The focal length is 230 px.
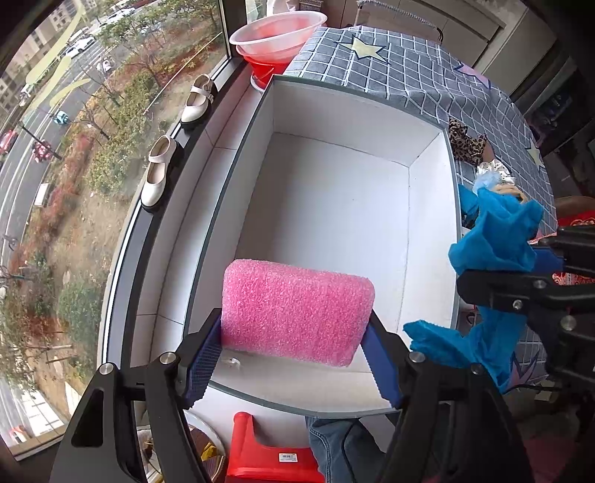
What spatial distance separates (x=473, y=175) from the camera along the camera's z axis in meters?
0.290

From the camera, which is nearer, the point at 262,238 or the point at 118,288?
the point at 262,238

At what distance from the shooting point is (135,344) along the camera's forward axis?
1.982 ft

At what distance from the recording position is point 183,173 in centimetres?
71.1

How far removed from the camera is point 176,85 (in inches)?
65.43

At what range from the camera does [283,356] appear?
0.333ft

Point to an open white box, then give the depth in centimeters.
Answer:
[334,207], 25.8 centimeters

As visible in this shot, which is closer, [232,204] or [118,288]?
[232,204]

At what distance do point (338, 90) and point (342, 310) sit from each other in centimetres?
21.6

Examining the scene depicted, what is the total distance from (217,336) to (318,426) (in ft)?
1.476

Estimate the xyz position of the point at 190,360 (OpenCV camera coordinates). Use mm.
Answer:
(-37, 39, 70)

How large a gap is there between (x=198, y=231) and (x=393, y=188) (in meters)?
0.715

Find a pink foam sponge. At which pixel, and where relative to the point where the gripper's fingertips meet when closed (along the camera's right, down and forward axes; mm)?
[295, 310], offset (2, -10, -35)

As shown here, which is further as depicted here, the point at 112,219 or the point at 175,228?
the point at 112,219

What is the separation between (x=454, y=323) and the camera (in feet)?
0.474

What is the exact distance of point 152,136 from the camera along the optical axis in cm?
150.9

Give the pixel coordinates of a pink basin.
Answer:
(277, 33)

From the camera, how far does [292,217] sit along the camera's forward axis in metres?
0.253

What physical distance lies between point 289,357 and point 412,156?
0.942 ft

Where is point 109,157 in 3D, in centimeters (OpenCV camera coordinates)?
(-170.6, -90.1, 148.5)
